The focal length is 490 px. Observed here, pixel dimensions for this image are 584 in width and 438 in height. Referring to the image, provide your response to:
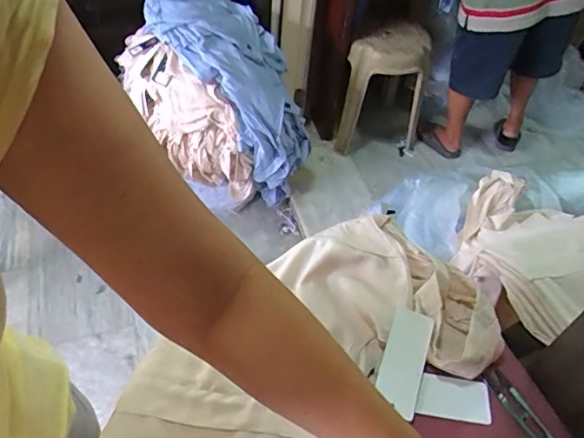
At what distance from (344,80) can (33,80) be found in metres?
1.64

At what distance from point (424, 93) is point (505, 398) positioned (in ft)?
5.53

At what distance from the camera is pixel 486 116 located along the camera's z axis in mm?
2042

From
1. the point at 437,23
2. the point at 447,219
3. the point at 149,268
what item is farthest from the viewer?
the point at 437,23

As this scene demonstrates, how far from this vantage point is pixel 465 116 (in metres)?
2.18

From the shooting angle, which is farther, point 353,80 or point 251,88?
point 353,80

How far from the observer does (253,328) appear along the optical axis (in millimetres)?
342

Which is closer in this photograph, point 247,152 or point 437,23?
point 247,152

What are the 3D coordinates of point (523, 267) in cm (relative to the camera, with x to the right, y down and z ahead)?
(47.8, 10.0, 100.2)

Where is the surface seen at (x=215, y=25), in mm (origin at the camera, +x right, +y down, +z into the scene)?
(-224, -569, 1427)

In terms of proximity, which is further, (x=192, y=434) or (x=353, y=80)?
(x=353, y=80)

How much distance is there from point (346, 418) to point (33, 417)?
0.28 metres

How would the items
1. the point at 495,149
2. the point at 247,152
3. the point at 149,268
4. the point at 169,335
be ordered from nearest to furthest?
1. the point at 149,268
2. the point at 169,335
3. the point at 247,152
4. the point at 495,149

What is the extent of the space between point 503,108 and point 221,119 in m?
1.17

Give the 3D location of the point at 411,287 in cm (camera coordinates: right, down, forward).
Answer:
(14.7, 8.4, 59.5)

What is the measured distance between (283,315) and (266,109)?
1120 millimetres

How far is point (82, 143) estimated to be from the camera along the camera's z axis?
0.809 feet

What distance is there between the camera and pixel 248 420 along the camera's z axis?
1.671 ft

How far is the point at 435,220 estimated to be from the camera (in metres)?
1.30

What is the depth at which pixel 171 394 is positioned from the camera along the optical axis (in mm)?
532

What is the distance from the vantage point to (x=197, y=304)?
0.32m

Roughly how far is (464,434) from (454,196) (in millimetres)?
928

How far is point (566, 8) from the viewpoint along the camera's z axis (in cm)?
142.1
